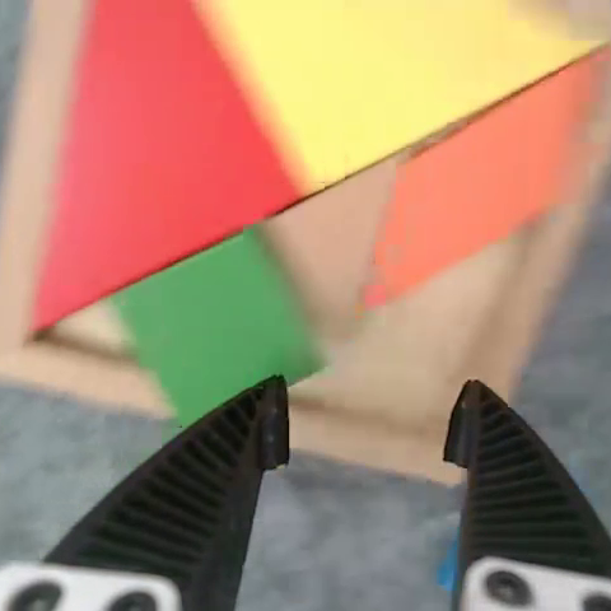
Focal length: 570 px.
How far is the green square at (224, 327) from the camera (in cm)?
12.7
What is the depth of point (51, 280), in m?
0.125
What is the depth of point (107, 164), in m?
0.117
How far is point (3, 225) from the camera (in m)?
0.123
